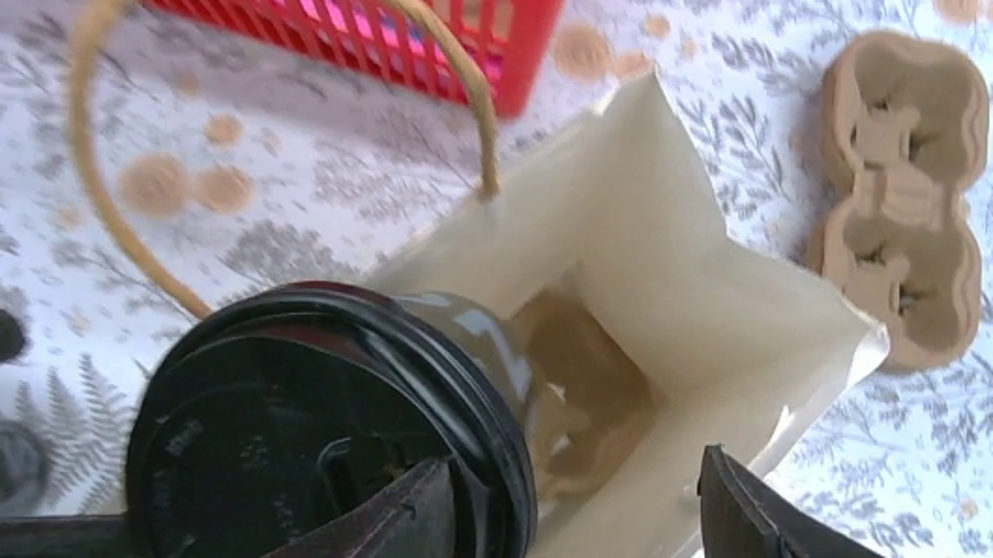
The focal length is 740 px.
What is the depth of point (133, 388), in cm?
43.8
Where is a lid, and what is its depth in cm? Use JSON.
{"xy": [308, 394], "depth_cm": 14.8}
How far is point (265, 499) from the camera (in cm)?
15.6
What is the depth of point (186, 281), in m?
0.450
